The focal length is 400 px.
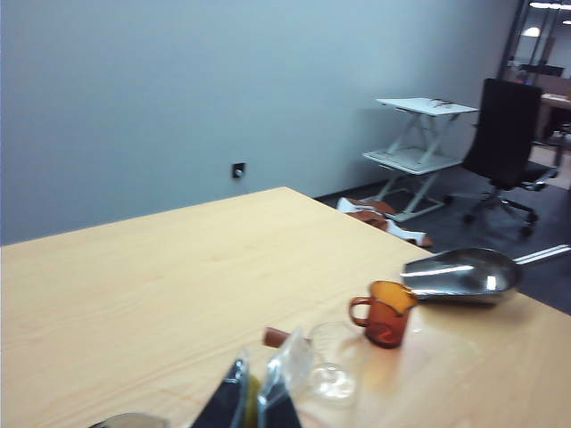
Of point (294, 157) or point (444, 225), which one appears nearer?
point (294, 157)

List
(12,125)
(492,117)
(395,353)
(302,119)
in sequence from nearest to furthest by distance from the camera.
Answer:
(395,353) < (12,125) < (302,119) < (492,117)

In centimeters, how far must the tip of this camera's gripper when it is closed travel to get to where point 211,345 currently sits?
38.3

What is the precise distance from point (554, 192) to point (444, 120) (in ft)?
5.13

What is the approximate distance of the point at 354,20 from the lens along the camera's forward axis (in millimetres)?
2422

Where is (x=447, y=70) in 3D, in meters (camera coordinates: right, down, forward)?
(1.269, -1.188, 3.348)

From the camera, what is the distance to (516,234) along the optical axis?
2.76 m

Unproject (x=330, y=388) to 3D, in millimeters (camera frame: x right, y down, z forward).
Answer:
(38, 178, 417)

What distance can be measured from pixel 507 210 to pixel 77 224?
2.82m

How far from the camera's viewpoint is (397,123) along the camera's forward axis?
314.5 cm

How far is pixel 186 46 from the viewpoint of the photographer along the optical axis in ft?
5.86

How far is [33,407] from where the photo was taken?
355 millimetres

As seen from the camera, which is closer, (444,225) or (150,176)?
(150,176)

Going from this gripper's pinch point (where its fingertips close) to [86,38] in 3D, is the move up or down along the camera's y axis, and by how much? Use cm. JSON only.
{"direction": "up", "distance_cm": 69.3}

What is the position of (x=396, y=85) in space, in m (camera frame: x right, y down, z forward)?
(0.751, -0.945, 2.951)

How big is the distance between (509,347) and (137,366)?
44.5 centimetres

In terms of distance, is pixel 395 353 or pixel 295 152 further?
pixel 295 152

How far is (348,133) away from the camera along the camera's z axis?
9.202 ft

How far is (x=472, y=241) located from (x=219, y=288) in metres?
2.38

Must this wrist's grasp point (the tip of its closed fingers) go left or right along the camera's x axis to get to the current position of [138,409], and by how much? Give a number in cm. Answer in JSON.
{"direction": "left", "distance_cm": 13.0}

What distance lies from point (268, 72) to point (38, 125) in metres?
1.12

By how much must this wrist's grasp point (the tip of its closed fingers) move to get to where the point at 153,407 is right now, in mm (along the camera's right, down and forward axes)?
(-118, 137, 276)

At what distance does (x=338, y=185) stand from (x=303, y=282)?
2406mm

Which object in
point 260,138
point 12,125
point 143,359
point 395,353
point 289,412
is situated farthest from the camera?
point 260,138

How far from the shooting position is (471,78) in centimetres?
367.0

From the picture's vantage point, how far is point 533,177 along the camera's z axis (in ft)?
9.01

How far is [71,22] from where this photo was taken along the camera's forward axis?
4.771 feet
